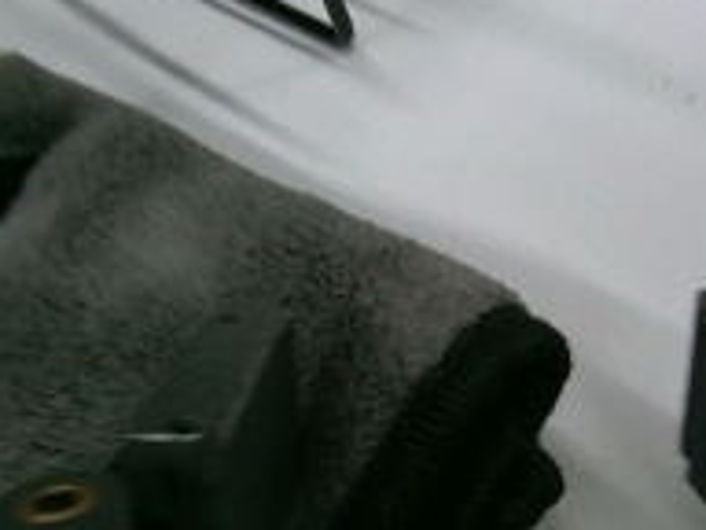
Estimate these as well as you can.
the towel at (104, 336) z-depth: 12 cm.
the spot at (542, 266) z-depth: 14 cm.
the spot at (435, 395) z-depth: 10 cm.
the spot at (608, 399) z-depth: 13 cm.
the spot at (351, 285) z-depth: 10 cm.
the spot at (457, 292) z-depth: 11 cm.
